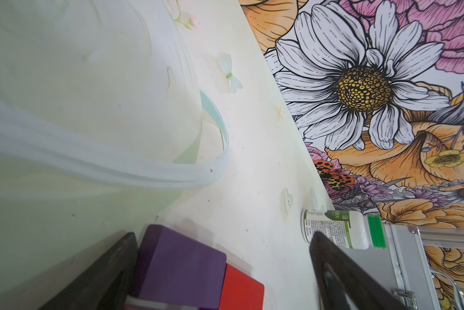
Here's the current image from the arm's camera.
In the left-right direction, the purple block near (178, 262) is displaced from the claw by 1 inch left.
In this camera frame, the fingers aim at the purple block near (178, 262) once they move down.
